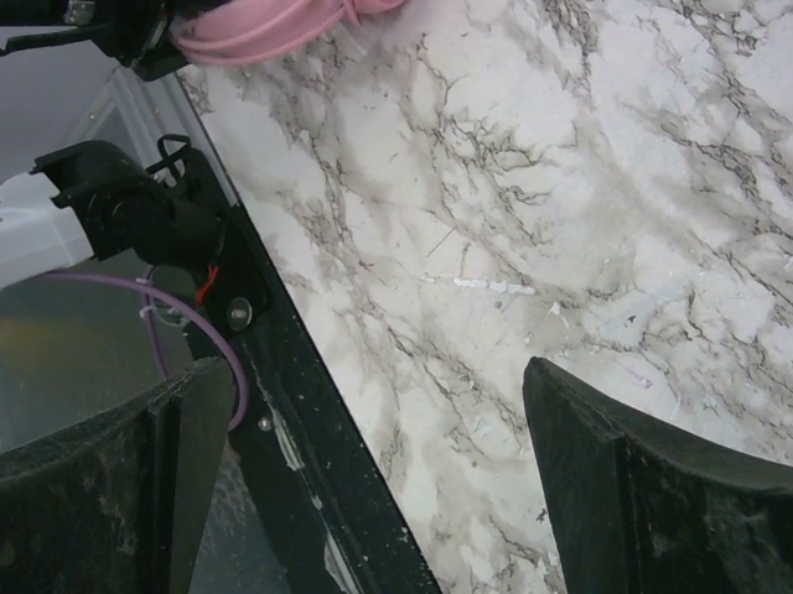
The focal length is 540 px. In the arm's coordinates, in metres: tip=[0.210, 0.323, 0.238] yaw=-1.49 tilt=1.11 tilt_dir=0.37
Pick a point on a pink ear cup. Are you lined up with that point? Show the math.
Pink ear cup: at (247, 31)
Going straight down, the gripper lands at: (565, 377)
Offset right in the picture ~ -0.176 m
Offset up in the picture ~ 0.241 m
Picture right, in the arm's axes = (cos(yaw), sin(yaw)) = (cos(-1.49), sin(-1.49)) = (0.081, -0.997)
Picture up, in the arm's axes = (-sin(yaw), cos(yaw)) = (0.997, 0.081)
Move = offset right * picture right + offset up * picture up = -0.176 * (0.081, -0.997) + 0.241 * (0.997, 0.081) = (0.226, 0.195) m
Goal = tip + move = (0.210, 0.323) + (0.226, 0.195) = (0.436, 0.518) m
Length of the move = sqrt(0.226**2 + 0.195**2) = 0.298 m
Lined up (within 0.02 m)? 0.298 >= 0.02, so no
